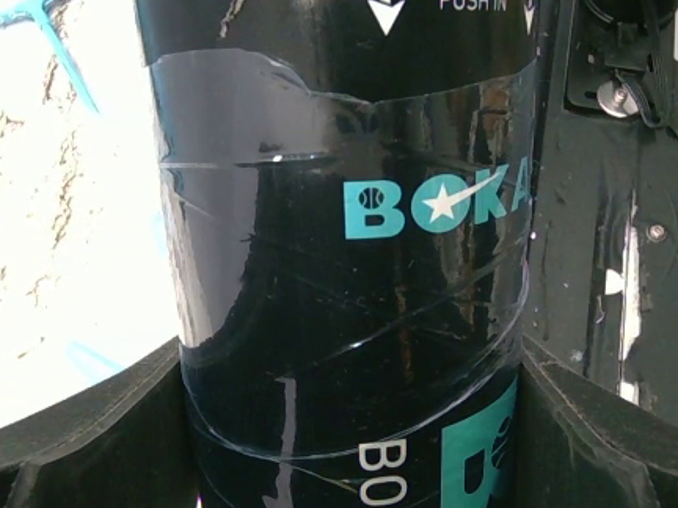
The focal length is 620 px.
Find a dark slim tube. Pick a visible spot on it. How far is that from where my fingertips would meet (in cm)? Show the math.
Where the fingertips would meet: at (357, 340), depth ≈ 14.9 cm
Dark slim tube: at (346, 137), depth ≈ 7.8 cm
Forward = object depth - fingertip depth = 7.8 - 14.9 = -7.1 cm
Right of the fingertips ≈ 0.2 cm
Down from the fingertips ≈ -3.5 cm
Straight-line distance = √(forward² + right² + down²) = √((-7.1)² + 0.2² + (-3.5)²) = 7.9 cm
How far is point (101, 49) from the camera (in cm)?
43.8
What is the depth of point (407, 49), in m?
0.076
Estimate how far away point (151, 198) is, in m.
0.392
